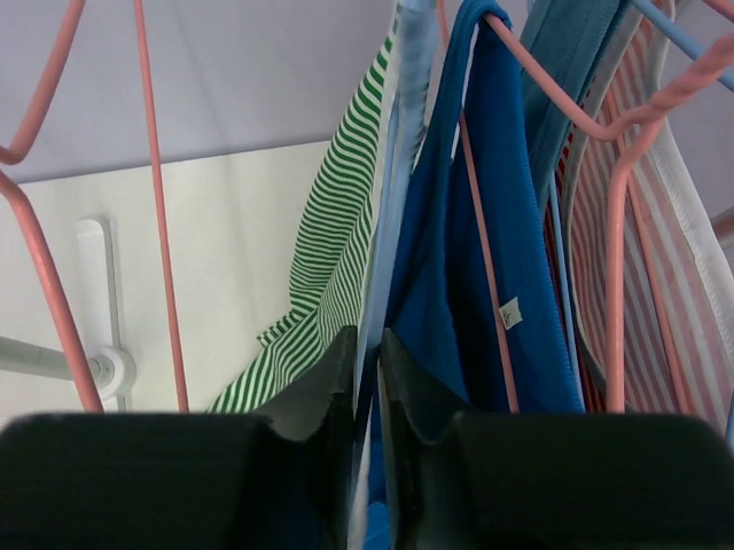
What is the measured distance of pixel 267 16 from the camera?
411 mm

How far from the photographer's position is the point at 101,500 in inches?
1.18

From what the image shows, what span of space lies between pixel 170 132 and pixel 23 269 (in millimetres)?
238

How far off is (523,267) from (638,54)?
0.453 feet

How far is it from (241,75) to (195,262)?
8.73 inches

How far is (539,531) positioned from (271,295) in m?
0.523

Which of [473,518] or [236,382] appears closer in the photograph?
[473,518]

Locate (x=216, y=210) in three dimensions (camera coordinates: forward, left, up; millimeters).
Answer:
(565, 196, 88)

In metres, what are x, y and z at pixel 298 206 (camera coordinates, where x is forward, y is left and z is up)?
(0.573, 0.093, 0.093)

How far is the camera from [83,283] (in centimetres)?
51.0

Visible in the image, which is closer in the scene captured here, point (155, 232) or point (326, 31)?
point (326, 31)

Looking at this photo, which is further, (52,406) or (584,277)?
(52,406)

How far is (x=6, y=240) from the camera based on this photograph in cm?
53.7

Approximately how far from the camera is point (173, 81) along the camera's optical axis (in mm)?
462

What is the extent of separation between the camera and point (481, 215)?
236 mm

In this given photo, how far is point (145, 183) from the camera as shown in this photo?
571mm

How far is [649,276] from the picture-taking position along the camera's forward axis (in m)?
0.232

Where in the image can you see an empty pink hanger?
(158,195)
